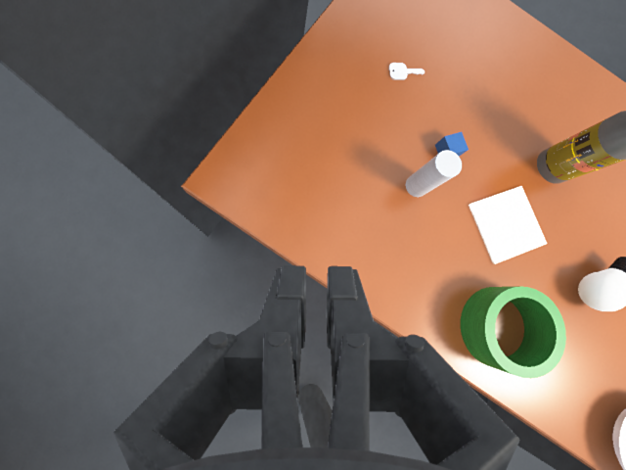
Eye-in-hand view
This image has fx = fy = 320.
Image up/down needed from the gripper axis for the roll of tape near column 536, row 336 ... Down
Image up/down needed from the gripper axis for the key near column 402, row 71 ... Up
Image up/down needed from the gripper axis for the spot at pixel column 5, row 2 ... Up
the cube near column 452, row 144 left-right relation to gripper ... Right
